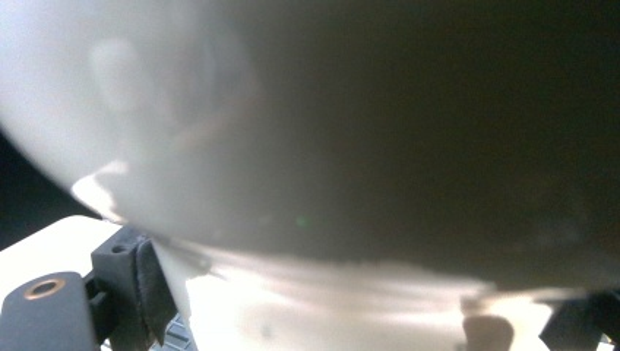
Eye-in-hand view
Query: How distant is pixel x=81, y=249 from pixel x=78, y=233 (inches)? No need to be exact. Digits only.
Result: 2
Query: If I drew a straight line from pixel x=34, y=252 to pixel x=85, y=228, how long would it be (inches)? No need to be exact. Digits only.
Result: 3
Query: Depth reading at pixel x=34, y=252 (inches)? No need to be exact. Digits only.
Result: 18
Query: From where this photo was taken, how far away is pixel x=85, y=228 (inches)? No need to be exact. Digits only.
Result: 20
